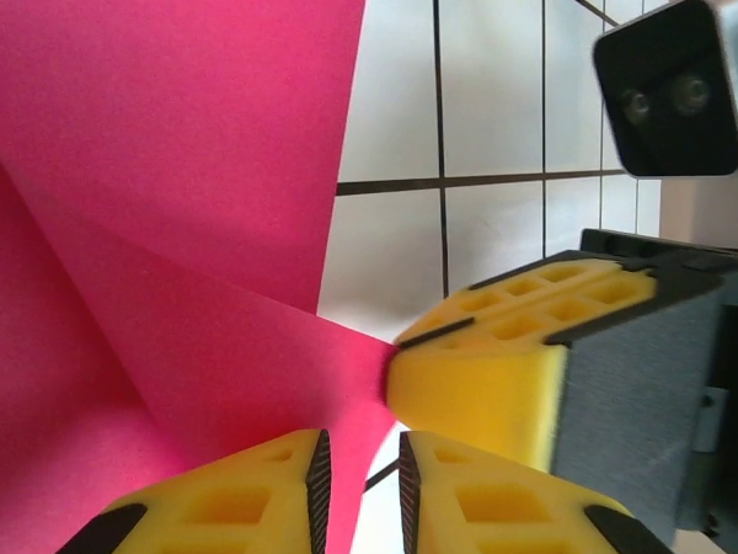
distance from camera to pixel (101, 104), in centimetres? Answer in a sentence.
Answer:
Relative to the camera, pixel (101, 104) sits at a depth of 9.4 centimetres.
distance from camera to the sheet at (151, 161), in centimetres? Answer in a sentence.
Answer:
Relative to the camera, the sheet at (151, 161) sits at a depth of 10.3 centimetres.
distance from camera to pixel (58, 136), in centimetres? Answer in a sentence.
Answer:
Relative to the camera, pixel (58, 136) sits at a depth of 8.9 centimetres.
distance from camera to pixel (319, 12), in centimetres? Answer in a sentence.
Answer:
Relative to the camera, pixel (319, 12) sits at a depth of 13.5 centimetres.
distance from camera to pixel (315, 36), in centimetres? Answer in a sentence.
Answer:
Relative to the camera, pixel (315, 36) sits at a depth of 13.5 centimetres.
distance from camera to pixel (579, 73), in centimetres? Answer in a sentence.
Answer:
Relative to the camera, pixel (579, 73) sits at a depth of 29.2 centimetres.
